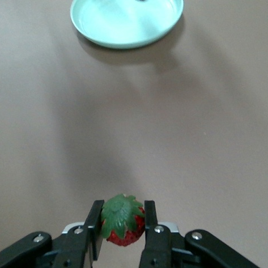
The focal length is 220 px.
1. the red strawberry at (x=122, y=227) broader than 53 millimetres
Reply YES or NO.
NO
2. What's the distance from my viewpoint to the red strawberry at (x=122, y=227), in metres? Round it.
about 0.13 metres
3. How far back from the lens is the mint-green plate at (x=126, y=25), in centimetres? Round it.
about 38 centimetres
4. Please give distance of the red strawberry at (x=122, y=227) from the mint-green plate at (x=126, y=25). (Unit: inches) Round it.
about 14 inches
